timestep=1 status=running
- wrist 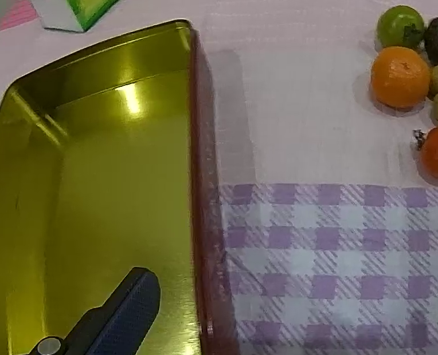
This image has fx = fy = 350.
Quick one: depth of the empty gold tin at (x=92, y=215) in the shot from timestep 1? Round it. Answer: 9 inches
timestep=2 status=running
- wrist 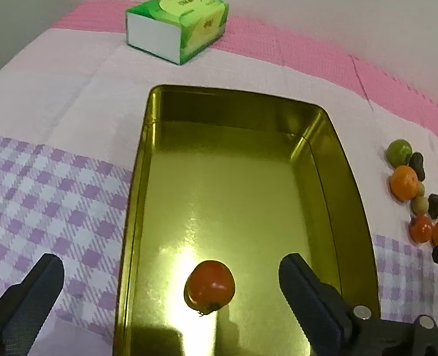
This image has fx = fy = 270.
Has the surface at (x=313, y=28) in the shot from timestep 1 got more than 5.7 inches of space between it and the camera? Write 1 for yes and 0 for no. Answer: 1
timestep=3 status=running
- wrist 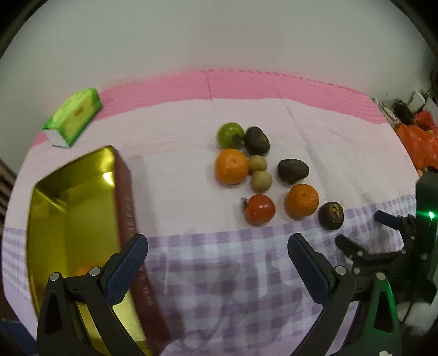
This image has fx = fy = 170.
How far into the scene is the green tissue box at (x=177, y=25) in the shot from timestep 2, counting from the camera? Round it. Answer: 11 inches
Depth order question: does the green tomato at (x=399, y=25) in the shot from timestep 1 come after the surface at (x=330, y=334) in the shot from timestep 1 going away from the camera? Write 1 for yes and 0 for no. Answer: 1
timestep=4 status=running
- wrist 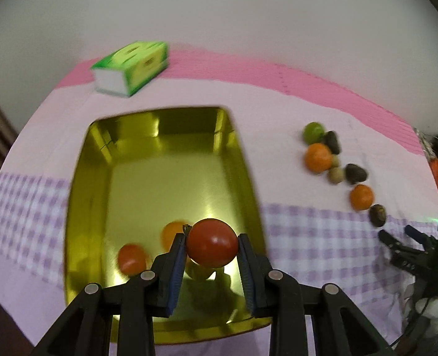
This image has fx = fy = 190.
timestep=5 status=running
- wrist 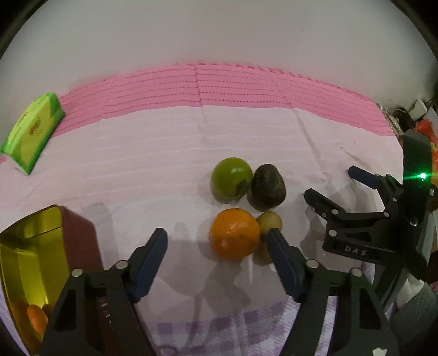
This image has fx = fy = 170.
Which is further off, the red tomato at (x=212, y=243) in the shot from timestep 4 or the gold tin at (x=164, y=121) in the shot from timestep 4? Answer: the gold tin
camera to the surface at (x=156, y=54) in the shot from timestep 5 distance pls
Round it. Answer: 9 inches
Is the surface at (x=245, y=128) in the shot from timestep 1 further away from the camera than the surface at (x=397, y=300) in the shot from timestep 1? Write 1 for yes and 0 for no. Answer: 1
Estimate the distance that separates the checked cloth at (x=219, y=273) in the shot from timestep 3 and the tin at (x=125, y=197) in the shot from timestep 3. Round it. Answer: 5 inches
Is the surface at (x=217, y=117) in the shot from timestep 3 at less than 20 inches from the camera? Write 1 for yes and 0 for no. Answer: 1
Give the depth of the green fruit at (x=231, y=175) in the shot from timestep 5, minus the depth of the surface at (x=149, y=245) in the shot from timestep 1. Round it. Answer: -3 inches
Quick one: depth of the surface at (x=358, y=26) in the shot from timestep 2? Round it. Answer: 16 inches
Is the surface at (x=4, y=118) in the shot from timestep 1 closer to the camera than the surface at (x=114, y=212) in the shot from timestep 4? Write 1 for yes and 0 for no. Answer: 0
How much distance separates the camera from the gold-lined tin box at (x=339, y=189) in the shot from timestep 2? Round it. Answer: 9 inches
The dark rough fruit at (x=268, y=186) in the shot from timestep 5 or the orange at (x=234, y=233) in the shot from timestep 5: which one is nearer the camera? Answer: the orange
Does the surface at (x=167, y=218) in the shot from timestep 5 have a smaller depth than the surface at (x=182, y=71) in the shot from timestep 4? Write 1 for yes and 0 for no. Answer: 1
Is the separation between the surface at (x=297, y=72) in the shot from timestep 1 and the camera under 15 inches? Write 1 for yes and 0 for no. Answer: 1
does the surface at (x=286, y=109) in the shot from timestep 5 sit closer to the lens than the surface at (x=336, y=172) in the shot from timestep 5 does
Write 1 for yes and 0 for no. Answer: 0
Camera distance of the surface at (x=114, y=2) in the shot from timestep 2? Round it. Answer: 17 inches
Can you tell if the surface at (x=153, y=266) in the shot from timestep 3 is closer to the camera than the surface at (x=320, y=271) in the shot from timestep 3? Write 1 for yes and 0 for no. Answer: 0
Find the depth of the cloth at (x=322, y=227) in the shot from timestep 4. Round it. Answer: 8 inches
